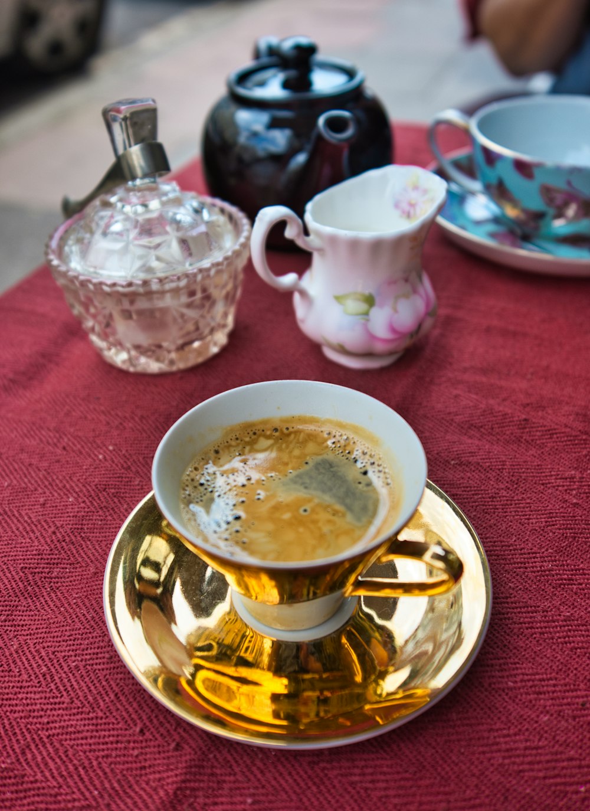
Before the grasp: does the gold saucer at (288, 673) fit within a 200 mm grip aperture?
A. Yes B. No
A
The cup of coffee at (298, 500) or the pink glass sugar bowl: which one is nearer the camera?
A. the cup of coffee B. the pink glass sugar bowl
A
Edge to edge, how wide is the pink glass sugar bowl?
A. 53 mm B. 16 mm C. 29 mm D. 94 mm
D
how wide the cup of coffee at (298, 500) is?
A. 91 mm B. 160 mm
A
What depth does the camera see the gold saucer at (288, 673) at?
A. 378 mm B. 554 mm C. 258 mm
A
